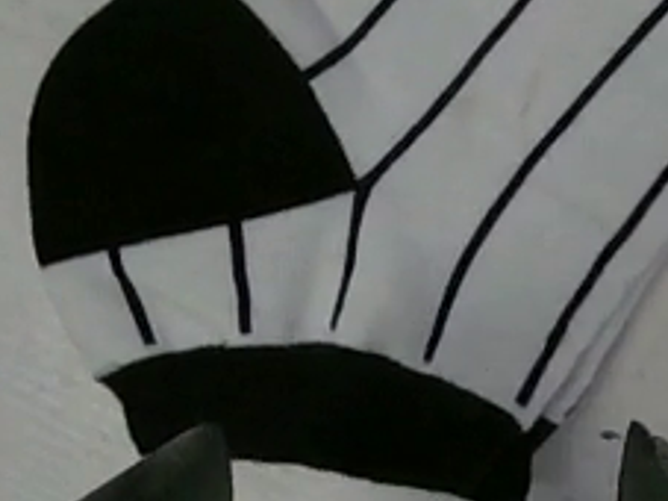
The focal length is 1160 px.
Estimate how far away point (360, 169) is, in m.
0.182
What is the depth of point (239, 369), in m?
0.189
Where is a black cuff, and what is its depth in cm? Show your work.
Pixel: (310, 405)
Opposite edges: (110, 375), (534, 447)
Span in pixels = √((534 - 110)² + (447 - 375)²) = 430 px
True span ≈ 7.1 cm
Distance from the camera = focal length · true span / span in pixels = 1160 · 7.1 / 430 = 19.2 cm
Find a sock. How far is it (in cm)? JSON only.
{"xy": [369, 163], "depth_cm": 18.2}
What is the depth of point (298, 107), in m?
0.180
